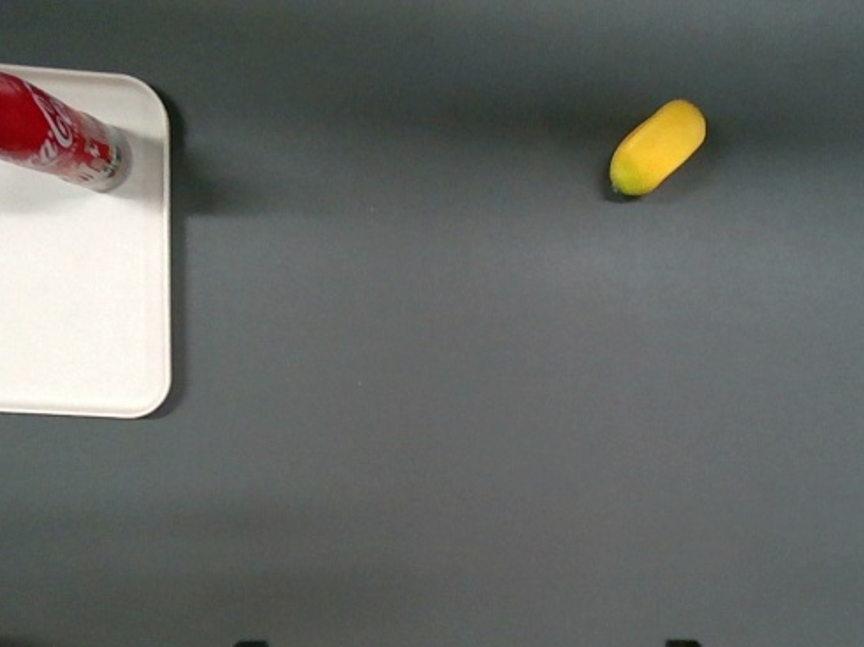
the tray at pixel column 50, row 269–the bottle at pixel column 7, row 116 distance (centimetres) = 16.1
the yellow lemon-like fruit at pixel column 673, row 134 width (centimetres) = 4.1
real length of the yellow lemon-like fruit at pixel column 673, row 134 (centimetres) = 8.4
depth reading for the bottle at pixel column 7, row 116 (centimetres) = 40.1
